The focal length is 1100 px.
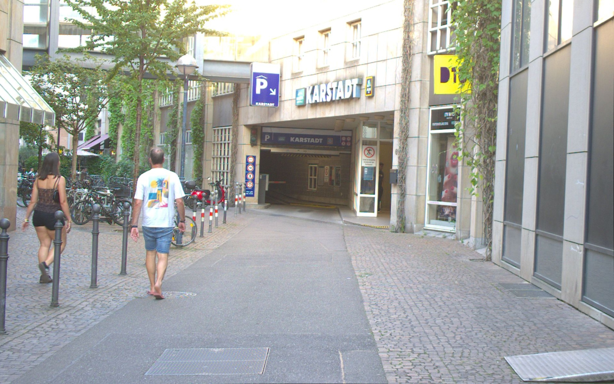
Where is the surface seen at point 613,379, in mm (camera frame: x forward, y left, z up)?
(7911, -2228, -1373)

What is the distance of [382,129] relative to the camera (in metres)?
35.3

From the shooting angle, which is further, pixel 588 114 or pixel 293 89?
pixel 293 89

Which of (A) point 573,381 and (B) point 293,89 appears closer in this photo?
(A) point 573,381

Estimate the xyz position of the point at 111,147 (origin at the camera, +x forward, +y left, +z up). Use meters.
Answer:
(71.46, 12.63, 2.61)

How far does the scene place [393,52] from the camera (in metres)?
30.6

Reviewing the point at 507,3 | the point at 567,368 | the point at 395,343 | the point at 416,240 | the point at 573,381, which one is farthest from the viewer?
the point at 416,240

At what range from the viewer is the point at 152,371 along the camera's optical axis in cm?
856

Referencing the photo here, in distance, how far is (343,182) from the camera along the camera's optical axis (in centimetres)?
4704

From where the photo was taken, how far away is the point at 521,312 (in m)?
12.0

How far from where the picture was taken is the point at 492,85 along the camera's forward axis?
63.4 feet

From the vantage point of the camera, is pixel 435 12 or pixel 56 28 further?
pixel 56 28

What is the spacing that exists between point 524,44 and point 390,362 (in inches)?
396

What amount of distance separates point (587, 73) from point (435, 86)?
15.8 metres

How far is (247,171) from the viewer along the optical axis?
43.4 metres

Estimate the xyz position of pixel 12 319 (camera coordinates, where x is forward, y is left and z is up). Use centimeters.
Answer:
(1014, 271, -121)

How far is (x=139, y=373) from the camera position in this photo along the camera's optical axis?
8404 millimetres

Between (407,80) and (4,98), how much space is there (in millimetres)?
13078

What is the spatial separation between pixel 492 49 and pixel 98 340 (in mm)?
11488

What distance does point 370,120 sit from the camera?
3512 cm

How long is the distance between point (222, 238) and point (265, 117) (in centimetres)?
1574

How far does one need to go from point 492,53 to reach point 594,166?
310 inches

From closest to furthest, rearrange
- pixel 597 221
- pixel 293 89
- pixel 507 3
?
pixel 597 221 → pixel 507 3 → pixel 293 89
